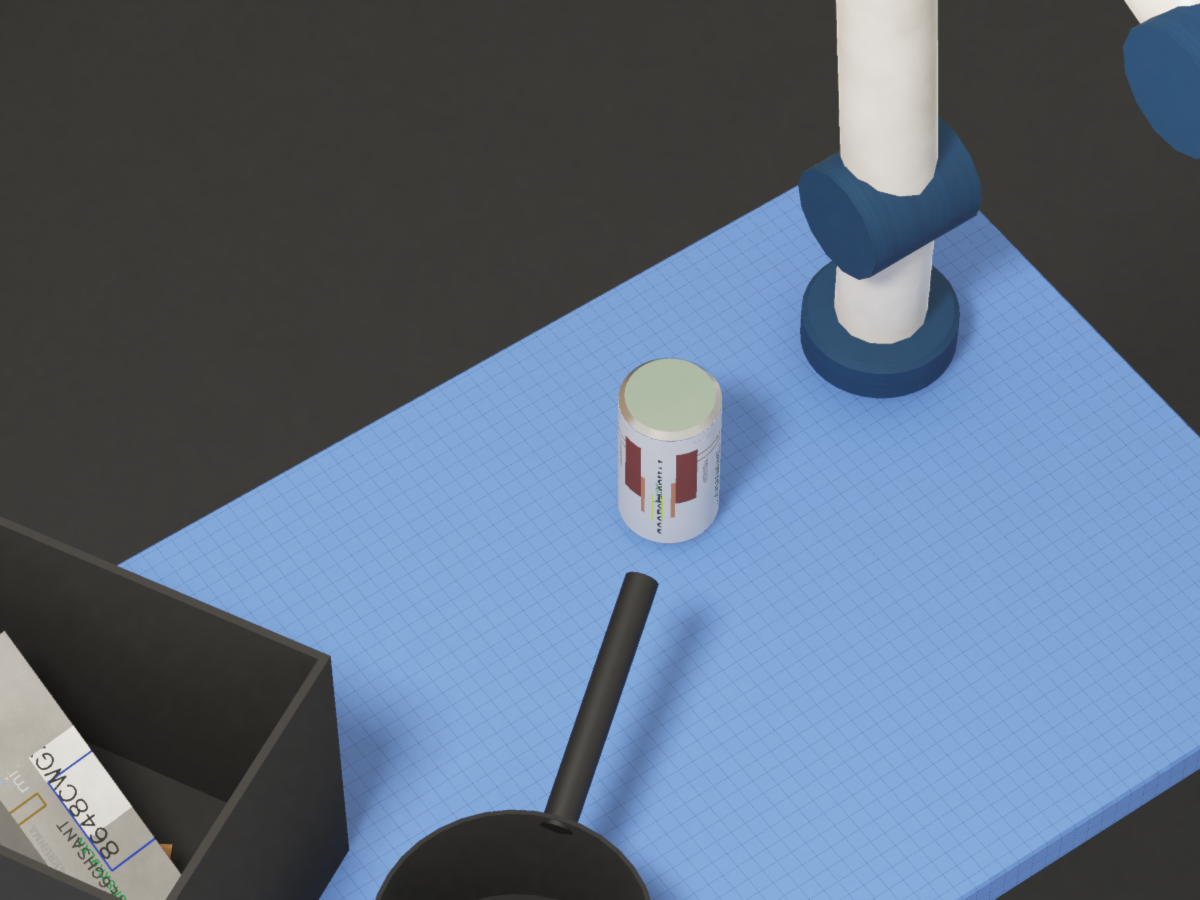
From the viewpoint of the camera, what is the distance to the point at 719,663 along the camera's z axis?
2820 mm

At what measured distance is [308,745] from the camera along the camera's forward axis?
8.480 feet

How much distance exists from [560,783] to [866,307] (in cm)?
43.2

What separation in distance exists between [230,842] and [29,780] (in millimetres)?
157

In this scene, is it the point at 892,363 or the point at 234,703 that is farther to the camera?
the point at 892,363

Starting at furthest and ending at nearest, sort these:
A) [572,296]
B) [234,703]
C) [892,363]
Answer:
1. [572,296]
2. [892,363]
3. [234,703]

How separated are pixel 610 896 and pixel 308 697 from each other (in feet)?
0.813

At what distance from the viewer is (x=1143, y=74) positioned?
7.832 feet

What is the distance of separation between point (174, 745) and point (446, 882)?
194 mm

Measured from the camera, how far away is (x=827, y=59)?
4311mm

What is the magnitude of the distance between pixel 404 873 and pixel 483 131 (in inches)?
67.62

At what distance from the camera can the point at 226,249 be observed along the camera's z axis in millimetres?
4174

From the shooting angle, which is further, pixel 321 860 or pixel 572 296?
pixel 572 296

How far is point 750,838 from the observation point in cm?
274.3

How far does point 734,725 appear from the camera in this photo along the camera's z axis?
9.161 feet

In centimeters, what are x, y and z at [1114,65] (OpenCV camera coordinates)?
(50.3, -37.6, 430.5)

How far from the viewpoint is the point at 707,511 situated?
2.860 m

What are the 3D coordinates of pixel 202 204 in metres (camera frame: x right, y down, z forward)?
(-0.379, -0.234, 4.206)

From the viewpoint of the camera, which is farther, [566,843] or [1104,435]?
[1104,435]

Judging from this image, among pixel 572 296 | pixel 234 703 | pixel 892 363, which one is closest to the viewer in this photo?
pixel 234 703

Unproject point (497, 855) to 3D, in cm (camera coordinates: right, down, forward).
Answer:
(-6.2, 24.7, 267.9)

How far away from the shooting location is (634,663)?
2.820 meters

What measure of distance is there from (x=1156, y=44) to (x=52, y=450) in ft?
6.135
